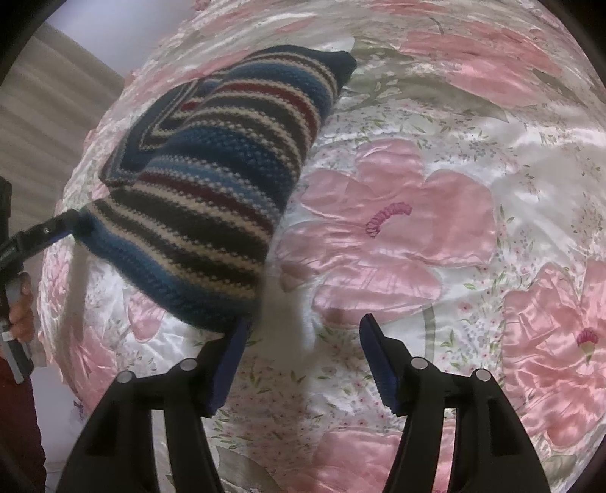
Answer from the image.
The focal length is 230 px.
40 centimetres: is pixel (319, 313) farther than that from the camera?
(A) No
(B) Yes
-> A
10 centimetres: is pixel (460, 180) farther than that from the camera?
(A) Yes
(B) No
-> A
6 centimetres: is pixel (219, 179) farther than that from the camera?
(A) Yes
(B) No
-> A
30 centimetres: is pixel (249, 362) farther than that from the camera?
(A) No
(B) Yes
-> A
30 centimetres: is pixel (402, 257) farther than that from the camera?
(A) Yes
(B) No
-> B
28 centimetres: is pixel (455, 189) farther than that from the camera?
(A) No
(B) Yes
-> A
